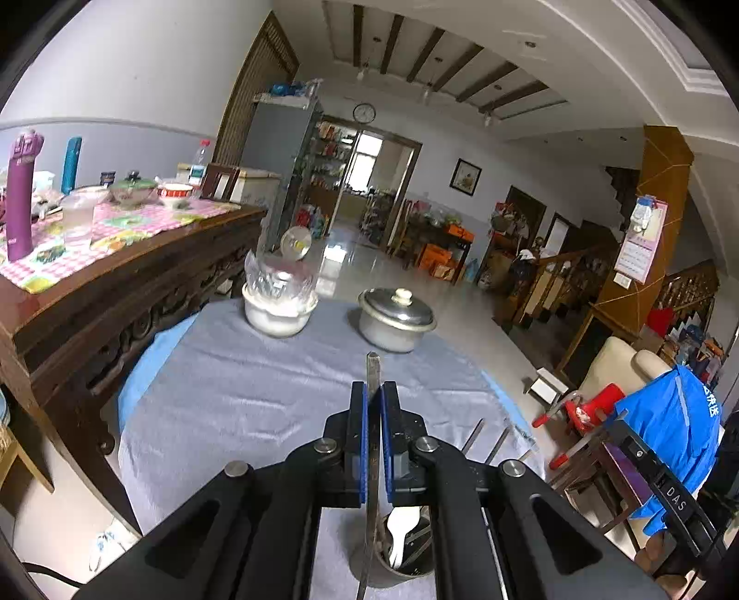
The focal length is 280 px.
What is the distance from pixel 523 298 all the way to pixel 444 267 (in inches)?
61.27

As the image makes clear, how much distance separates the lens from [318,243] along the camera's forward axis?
3.975 meters

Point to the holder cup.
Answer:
(387, 577)

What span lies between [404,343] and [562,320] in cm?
321.5

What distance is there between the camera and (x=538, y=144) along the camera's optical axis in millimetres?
3584

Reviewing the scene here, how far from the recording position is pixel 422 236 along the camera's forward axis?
440.2cm

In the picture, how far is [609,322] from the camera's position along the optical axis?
1642 mm

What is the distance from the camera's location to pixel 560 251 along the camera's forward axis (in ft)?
16.463

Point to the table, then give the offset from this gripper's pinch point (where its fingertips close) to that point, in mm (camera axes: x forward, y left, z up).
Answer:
(240, 383), offset (333, 230, -86)

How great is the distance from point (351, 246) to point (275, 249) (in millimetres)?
1721

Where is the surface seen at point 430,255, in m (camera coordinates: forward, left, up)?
(4.452, -0.991, 0.982)

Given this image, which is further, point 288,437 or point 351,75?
point 351,75

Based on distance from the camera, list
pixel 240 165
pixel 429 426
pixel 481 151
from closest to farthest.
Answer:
pixel 429 426
pixel 240 165
pixel 481 151

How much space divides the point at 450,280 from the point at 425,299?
1.488m

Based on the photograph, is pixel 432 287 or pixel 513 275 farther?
pixel 432 287

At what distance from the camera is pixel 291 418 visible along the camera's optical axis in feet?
1.436

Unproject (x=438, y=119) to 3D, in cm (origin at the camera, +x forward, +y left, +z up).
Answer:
(384.5, -117.6, 334.0)

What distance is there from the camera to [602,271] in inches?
111.24

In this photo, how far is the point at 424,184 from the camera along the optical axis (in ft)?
14.449
